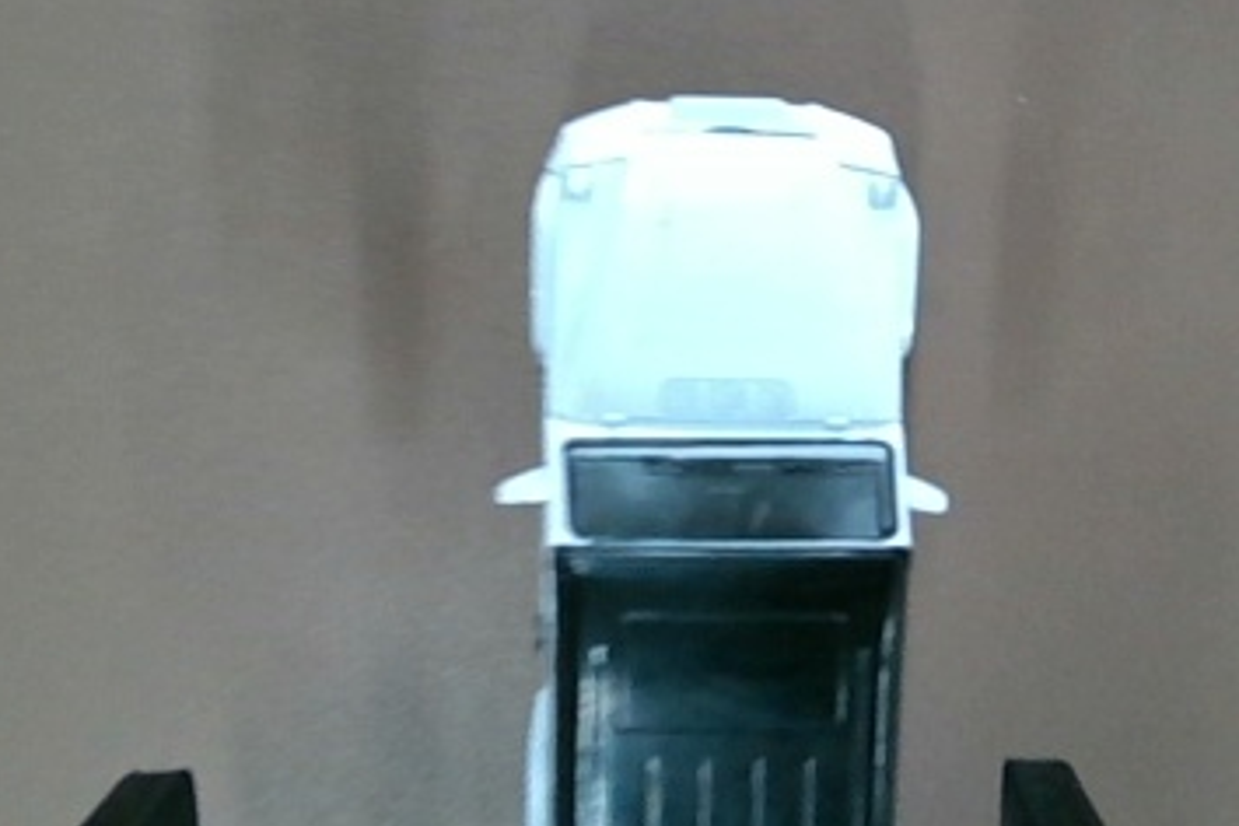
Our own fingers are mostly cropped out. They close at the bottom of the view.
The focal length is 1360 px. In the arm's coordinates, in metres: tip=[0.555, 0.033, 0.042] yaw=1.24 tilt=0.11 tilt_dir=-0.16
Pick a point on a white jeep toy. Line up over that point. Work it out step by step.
White jeep toy: pixel (726, 621)
Going straight down, the gripper lands at: (608, 790)
Gap right in the image: about 0.015 m
Gap up in the image: about 0.021 m
Image right, in the arm's axes = (cos(yaw), sin(yaw)) = (cos(1.24), sin(1.24)) = (0.325, 0.946)
Image up, in the arm's axes = (-sin(yaw), cos(yaw)) = (-0.946, 0.325)
Move = gap right * image right + gap up * image up = 0.015 * (0.325, 0.946) + 0.021 * (-0.946, 0.325) = (-0.015, 0.021) m
Goal = tip + move = (0.555, 0.033) + (-0.015, 0.021) = (0.540, 0.054) m
Distance to move = sqrt((-0.015)^2 + 0.021^2) = 0.026 m
Lined up before moving (within 0.02 m)? 0.026 >= 0.02, so no
